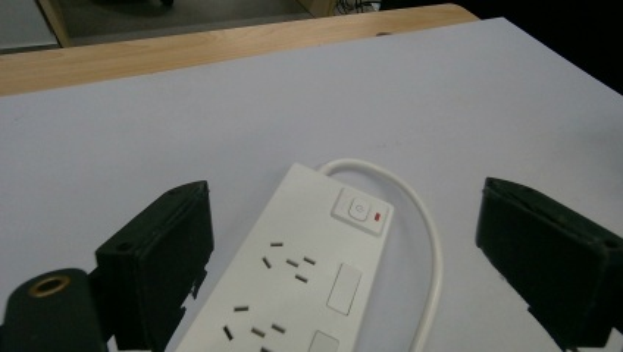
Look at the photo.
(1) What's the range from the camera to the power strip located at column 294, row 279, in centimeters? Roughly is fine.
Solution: I'd estimate 19 cm.
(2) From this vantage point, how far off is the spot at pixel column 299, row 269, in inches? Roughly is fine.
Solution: Close to 8 in.
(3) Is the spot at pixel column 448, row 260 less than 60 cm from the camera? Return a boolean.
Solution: True
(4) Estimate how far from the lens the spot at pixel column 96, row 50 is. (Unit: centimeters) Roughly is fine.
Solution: I'd estimate 35 cm.
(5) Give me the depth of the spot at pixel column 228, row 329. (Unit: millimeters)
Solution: Roughly 170 mm.
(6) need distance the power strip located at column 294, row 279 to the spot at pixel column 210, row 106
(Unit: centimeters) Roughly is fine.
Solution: Around 19 cm, point to point.
